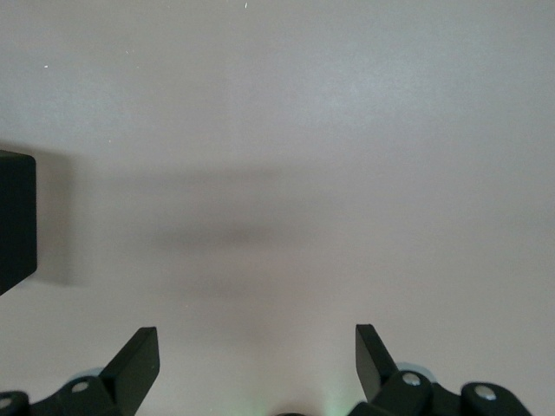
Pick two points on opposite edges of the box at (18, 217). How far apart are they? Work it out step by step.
Real span: about 22.2 cm
Edges: (18, 153), (18, 282)
Apparent span = 282 - 153 = 129 px
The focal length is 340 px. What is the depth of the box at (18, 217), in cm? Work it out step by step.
Depth = focal length * real span / apparent span = 340 * 22.2 / 129 = 58.5 cm
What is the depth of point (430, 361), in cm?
61.3
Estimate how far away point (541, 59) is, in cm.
48.6
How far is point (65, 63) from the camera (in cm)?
53.7
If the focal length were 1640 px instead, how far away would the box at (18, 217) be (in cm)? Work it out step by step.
Depth = focal length * real span / apparent span = 1640 * 22.2 / 129 = 282.2 cm
